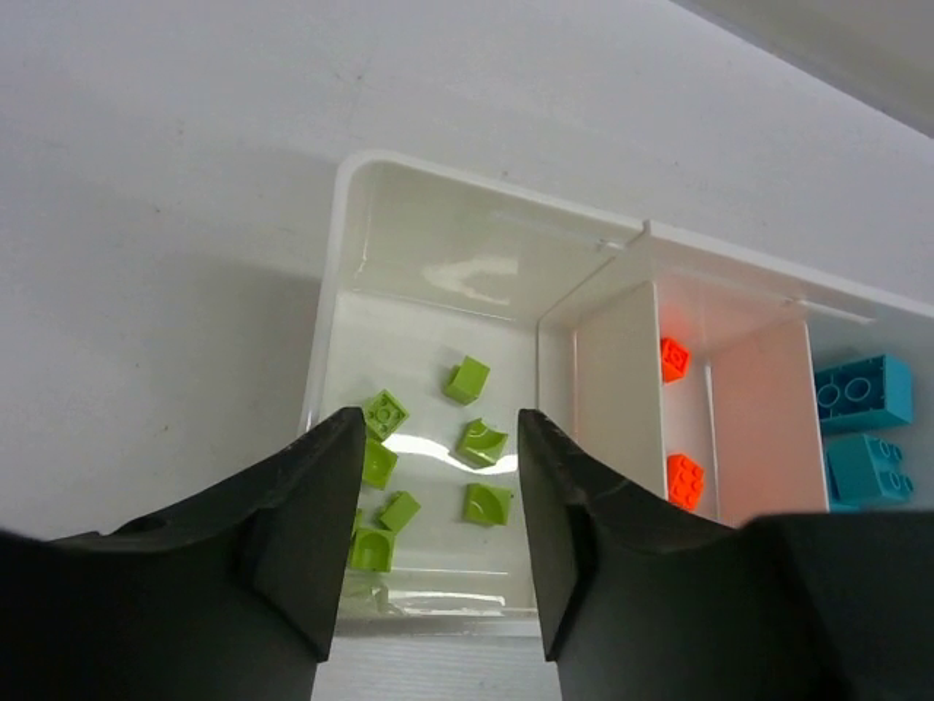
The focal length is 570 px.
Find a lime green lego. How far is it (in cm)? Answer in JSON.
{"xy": [485, 503], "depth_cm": 25.0}
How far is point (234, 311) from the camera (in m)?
0.243
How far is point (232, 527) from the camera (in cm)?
7.2
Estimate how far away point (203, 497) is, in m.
0.088
